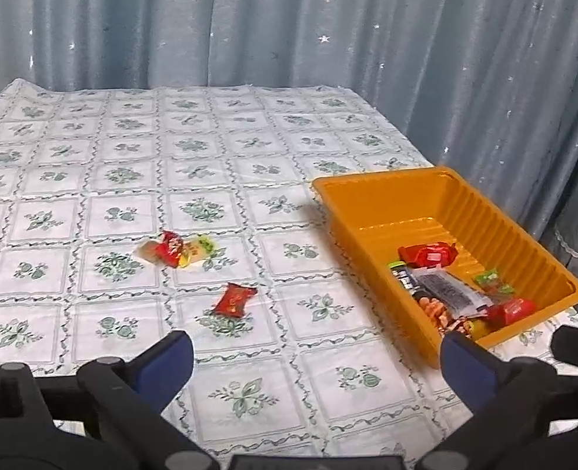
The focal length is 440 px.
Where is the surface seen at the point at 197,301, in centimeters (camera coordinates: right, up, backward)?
(-9.0, -6.5, -42.6)

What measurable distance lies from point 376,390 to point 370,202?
25.4cm

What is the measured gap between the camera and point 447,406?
1.158ft

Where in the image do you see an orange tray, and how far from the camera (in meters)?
[364, 197], 0.537 meters

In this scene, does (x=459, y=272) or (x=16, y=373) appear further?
(x=459, y=272)

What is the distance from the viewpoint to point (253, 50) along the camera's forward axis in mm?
946

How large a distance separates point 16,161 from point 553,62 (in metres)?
1.439

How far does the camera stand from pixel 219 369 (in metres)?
0.365

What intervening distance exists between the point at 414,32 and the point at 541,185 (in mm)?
782

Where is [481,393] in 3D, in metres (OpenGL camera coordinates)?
(0.050, -0.042, -0.103)

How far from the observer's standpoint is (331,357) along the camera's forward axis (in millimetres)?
389

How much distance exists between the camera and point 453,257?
483 millimetres

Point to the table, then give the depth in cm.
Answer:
[94,163], 59.4 cm

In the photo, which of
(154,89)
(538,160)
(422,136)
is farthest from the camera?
(538,160)

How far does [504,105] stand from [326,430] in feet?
4.203

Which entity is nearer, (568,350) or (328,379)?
(568,350)

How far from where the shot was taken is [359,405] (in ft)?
1.148

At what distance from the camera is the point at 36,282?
0.407 m

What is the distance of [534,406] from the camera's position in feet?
0.236

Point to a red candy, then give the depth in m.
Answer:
(233, 299), 0.411 m
